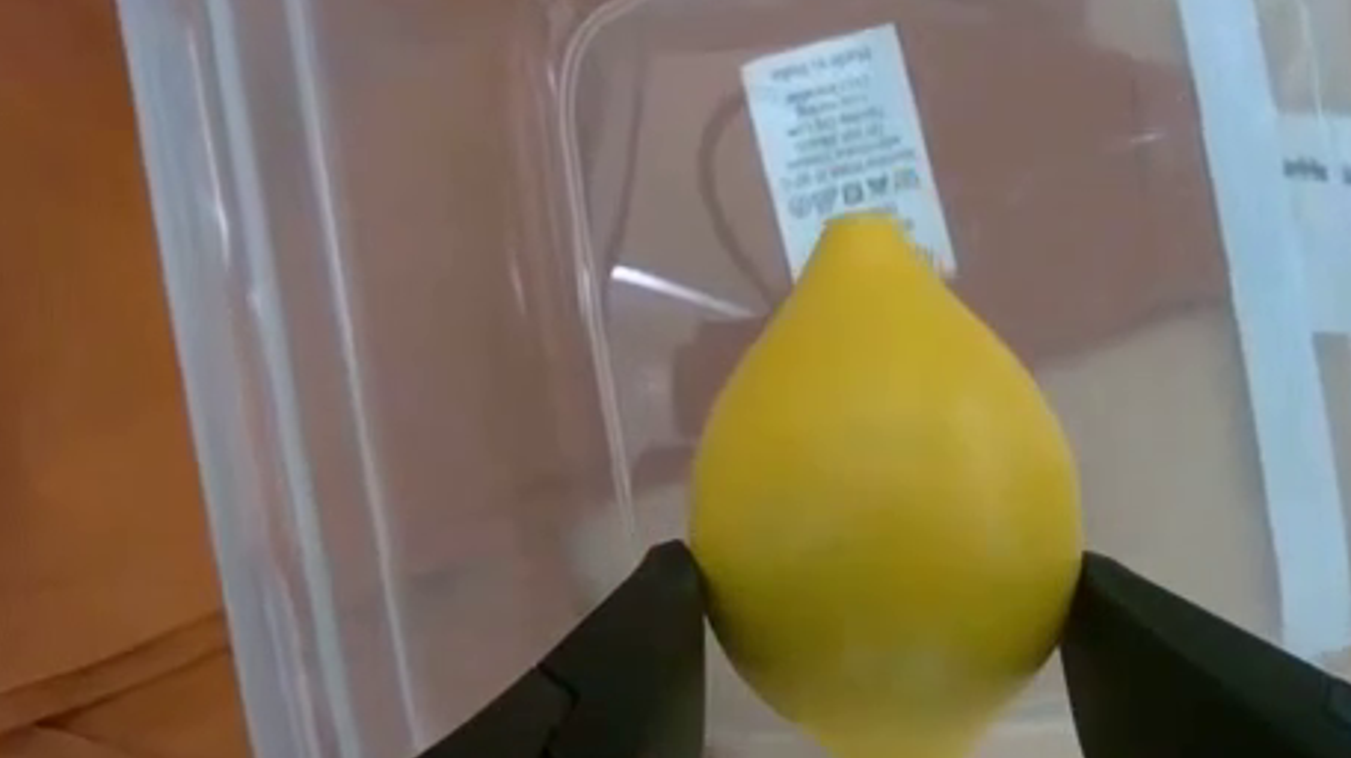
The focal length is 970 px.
Please work out how wide the yellow lemon is. Measure in inches. 1.7 in
What's the distance from my viewpoint to the yellow lemon in inches? 3.6 in
